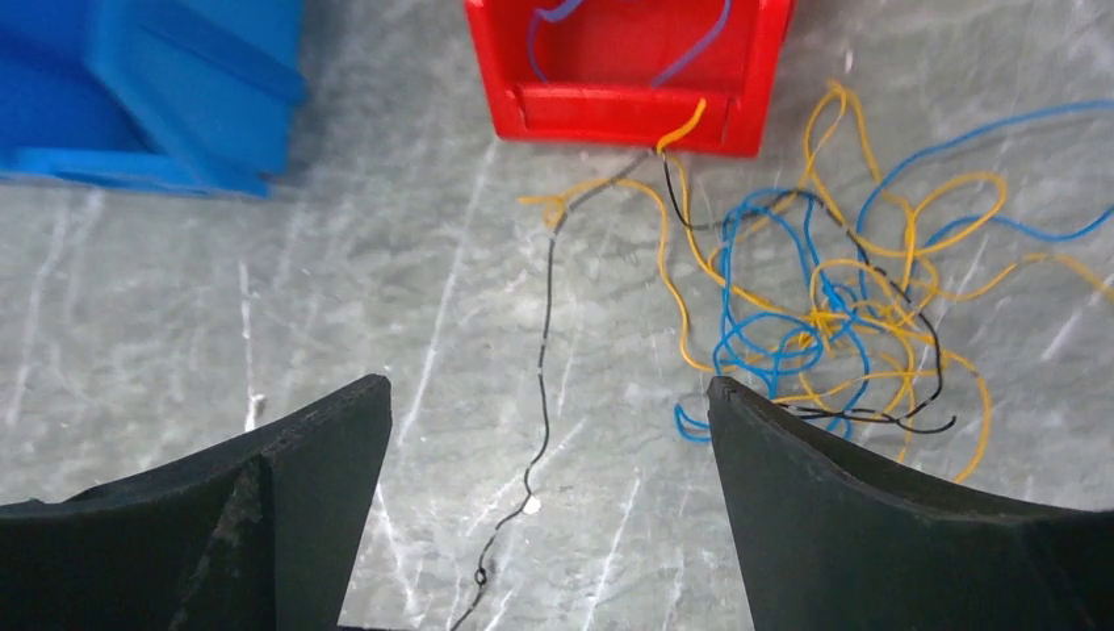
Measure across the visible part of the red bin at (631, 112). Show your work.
Actual size ≈ 11.8 cm
Opposite edges: (482, 78), (773, 78)
Size in the image = 773 − 482 = 291 px
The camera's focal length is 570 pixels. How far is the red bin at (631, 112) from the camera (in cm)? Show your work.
Distance from the camera = focal length × actual size ÷ size in the image = 570 × 11.8 ÷ 291 = 23.1 cm
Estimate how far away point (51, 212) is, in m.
0.374
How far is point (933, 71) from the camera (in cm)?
25.2
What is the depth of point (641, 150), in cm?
28.3
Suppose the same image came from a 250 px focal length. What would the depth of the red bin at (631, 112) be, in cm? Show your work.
Distance from the camera = focal length × actual size ÷ size in the image = 250 × 11.8 ÷ 291 = 10.1 cm
